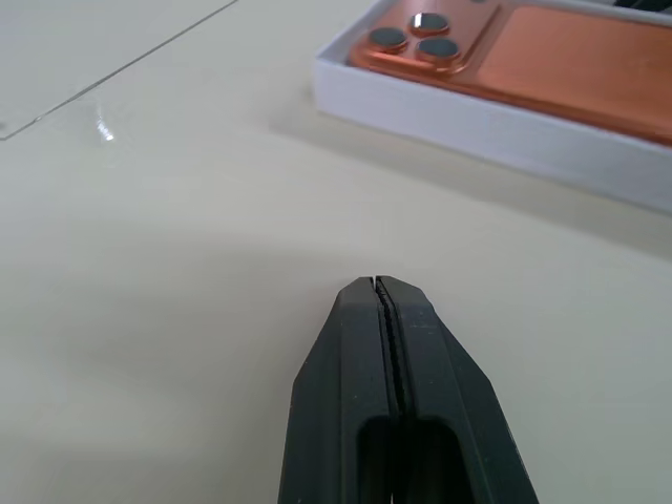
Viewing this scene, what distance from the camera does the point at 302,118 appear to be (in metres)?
0.163

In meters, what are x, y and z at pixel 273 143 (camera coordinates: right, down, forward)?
(-0.023, -0.040, 0.152)

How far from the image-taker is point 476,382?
6.4 centimetres

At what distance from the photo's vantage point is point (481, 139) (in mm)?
140

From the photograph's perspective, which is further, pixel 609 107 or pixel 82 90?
pixel 82 90

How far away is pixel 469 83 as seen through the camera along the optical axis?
0.457 feet

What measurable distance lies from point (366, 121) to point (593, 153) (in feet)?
0.251

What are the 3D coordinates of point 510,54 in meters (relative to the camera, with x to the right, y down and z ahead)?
(0.065, -0.074, 0.153)

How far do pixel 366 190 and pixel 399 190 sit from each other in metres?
0.011

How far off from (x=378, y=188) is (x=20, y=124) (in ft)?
0.482

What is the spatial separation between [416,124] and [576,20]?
9.1 cm

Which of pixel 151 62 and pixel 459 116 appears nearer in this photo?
pixel 459 116

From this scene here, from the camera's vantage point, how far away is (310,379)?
0.066 metres

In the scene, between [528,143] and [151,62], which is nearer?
[528,143]

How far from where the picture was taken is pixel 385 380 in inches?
2.46

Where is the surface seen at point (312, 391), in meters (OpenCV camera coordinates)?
(-0.004, 0.021, 0.064)

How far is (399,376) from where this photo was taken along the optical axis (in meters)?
0.064

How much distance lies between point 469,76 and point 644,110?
55 millimetres

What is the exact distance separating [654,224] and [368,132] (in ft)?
0.323

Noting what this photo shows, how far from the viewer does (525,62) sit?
14.9cm

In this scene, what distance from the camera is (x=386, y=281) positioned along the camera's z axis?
0.091m
